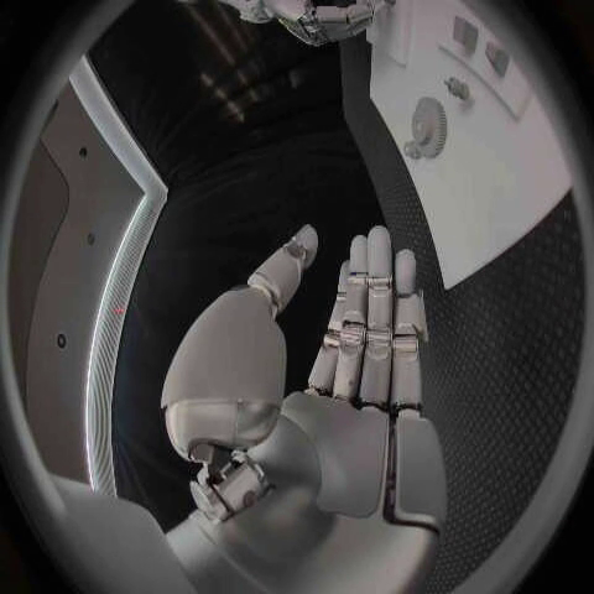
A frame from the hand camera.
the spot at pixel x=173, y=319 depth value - 898 mm
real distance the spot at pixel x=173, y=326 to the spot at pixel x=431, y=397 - 1204 mm
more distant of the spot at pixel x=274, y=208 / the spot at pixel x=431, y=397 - the spot at pixel x=274, y=208
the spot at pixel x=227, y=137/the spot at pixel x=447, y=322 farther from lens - the spot at pixel x=227, y=137
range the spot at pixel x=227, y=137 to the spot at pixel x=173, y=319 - 1311 mm
